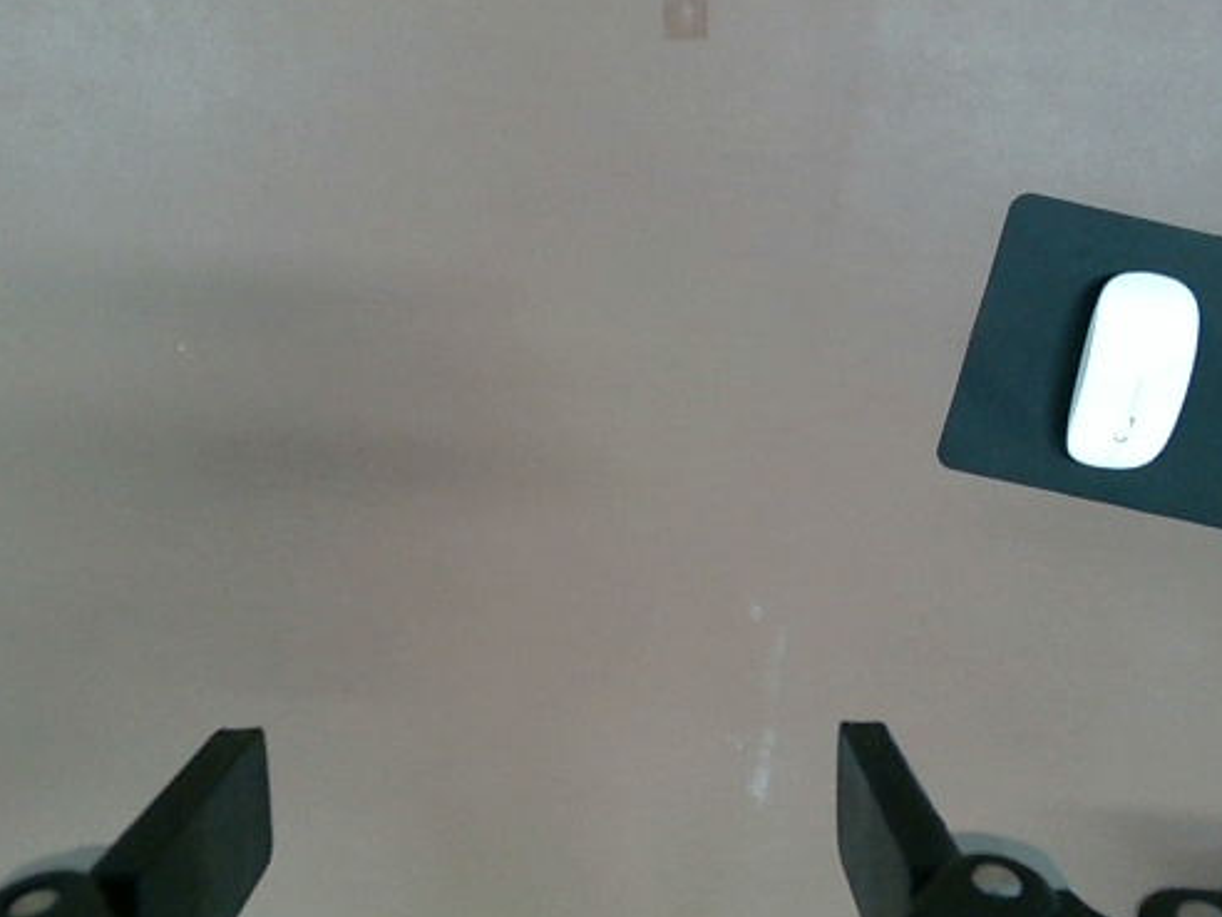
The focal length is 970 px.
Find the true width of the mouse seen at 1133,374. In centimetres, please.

6.1 centimetres

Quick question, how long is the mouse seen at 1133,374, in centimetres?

11.2 centimetres

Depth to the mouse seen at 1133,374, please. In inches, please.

20.6 inches

